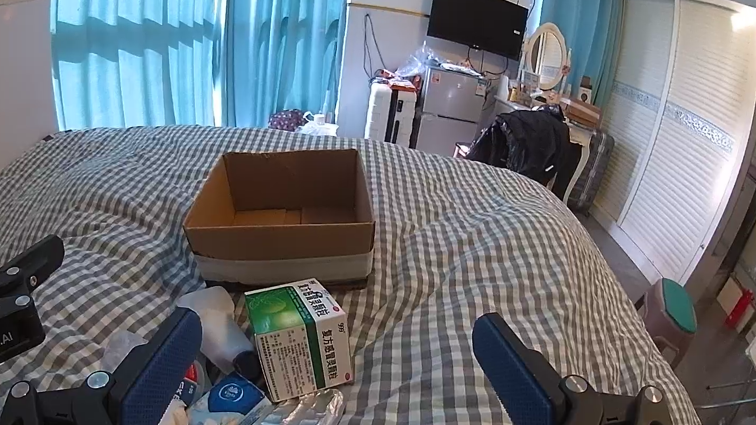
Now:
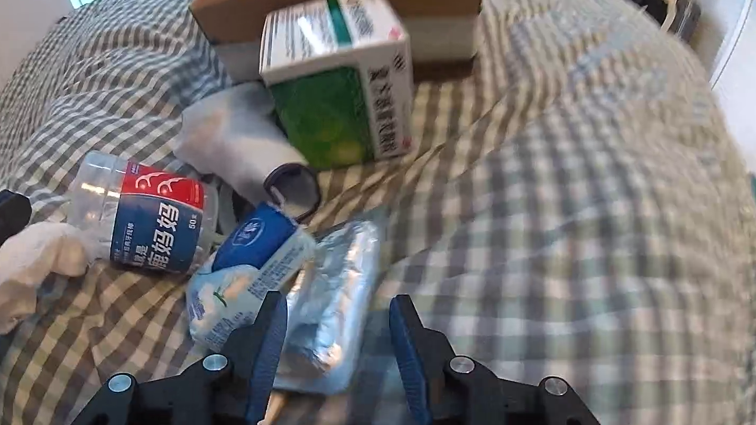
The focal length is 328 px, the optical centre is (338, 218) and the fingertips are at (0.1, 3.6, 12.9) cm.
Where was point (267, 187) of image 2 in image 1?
[234, 364]
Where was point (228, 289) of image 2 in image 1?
[227, 424]
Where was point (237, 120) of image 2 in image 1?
[213, 317]
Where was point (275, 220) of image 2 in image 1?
[249, 388]
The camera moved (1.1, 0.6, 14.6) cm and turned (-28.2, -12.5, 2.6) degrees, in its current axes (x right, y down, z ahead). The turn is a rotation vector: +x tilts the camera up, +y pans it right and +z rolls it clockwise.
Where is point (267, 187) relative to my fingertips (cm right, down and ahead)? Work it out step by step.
In image 1: (234, 364)
Lens distortion: too large to triangulate
Depth ≈ 17.2 cm
Right of the camera = (x − centre x) × depth ÷ focal length = (267 − 338) × 17.2 ÷ 328 = -3.7 cm
Down from the camera = (y − centre y) × depth ÷ focal length = (187 − 218) × 17.2 ÷ 328 = -1.6 cm
Offset = (right, down, depth) − fingertips = (-3.7, -1.6, 17.2) − (0.1, 3.6, 12.9) = (-3.8, -5.2, 4.3) cm
Between the fingers? no
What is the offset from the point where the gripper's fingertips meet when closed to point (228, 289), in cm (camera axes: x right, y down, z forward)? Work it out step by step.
In image 1: (227, 424)
Lens distortion: too large to triangulate
Depth ≈ 14.2 cm
Right of the camera ≈ -5.1 cm
Down from the camera ≈ 3.3 cm
Offset = (right, down, depth) − fingertips = (-5.1, 3.3, 14.2) − (0.1, 3.6, 12.9) = (-5.2, -0.3, 1.3) cm
Between the fingers? no
